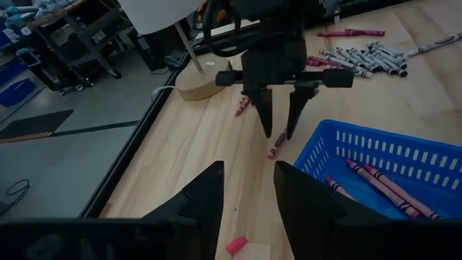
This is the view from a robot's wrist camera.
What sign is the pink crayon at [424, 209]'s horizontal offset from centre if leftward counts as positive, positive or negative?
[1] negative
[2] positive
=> 1
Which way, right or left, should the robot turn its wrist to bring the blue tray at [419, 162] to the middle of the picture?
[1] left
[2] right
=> 2
